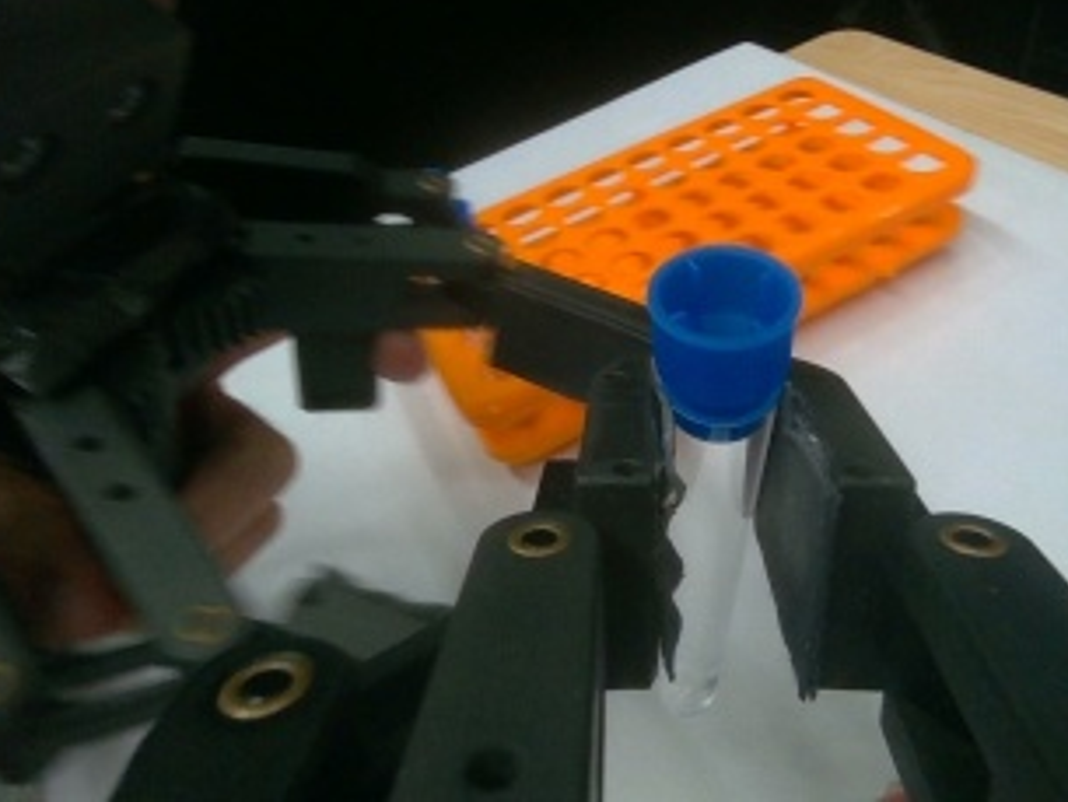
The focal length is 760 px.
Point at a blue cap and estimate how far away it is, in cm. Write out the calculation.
Position in the image: (723, 288)
Edges: (724, 246), (724, 439)
Size in the image = 439 - 246 = 193 px
Physical size ≈ 1.9 cm
Depth = focal length × physical size / size in the image = 760 × 1.9 / 193 = 7.5 cm
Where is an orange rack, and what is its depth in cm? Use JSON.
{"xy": [800, 176], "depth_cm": 33.9}
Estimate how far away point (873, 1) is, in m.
1.438
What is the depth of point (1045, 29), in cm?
134.3
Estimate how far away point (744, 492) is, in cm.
8.4
